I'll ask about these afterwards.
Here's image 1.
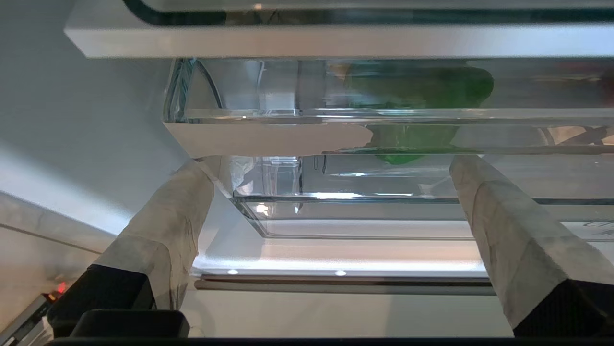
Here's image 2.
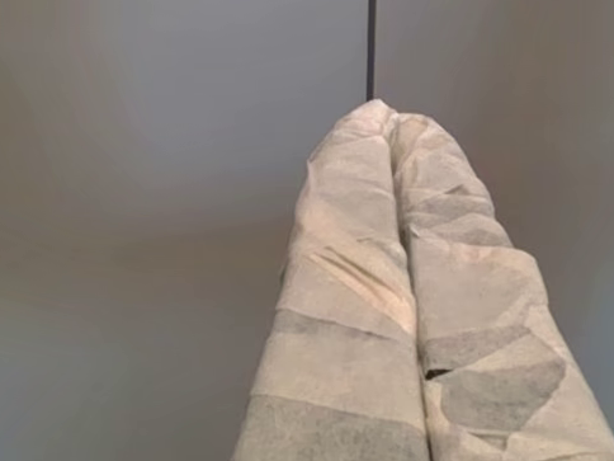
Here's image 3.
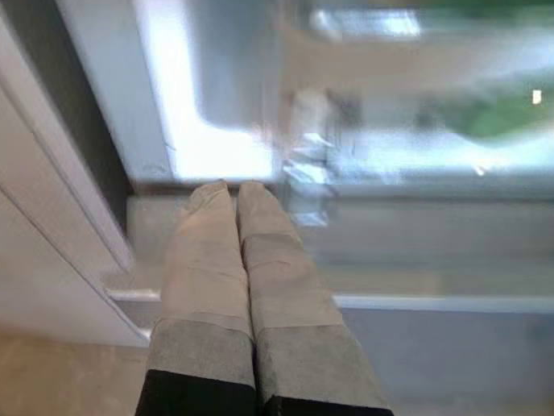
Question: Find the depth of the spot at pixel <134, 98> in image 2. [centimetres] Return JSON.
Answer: {"value_cm": 48.7}

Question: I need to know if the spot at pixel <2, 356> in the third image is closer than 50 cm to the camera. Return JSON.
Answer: {"value": false}

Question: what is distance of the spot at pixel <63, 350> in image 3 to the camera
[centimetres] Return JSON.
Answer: {"value_cm": 94.2}

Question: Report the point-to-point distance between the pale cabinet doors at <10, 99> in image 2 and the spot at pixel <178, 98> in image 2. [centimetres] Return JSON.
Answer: {"value_cm": 9.5}

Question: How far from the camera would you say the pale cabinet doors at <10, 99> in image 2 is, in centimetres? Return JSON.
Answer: {"value_cm": 47.3}

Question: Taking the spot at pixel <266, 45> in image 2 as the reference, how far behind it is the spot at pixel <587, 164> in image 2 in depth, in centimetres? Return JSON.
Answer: {"value_cm": 12.0}

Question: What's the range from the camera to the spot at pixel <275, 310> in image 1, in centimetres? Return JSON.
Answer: {"value_cm": 25.8}

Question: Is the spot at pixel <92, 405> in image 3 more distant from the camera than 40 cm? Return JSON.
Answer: {"value": true}

